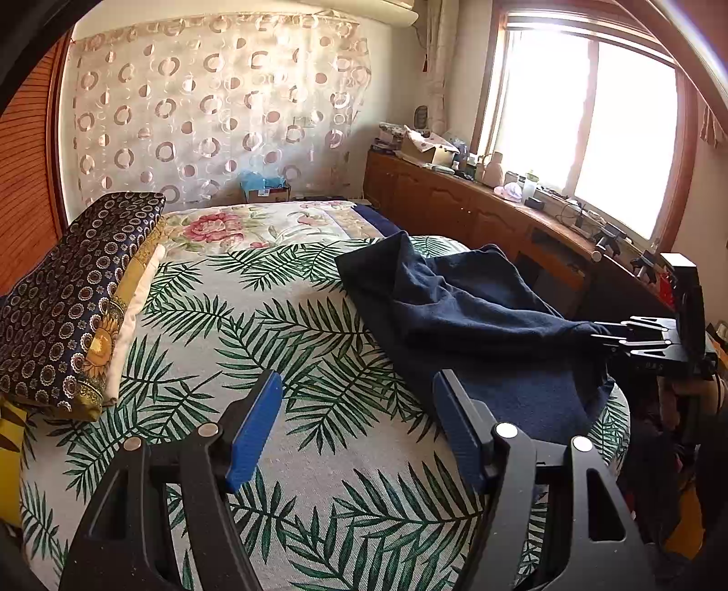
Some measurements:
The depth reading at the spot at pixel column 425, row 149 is 1545 millimeters.
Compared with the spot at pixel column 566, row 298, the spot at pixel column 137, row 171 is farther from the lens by 192 millimeters.
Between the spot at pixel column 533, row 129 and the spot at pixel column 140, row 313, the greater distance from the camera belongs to the spot at pixel column 533, row 129.
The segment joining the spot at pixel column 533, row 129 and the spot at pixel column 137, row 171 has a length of 2559 millimeters.
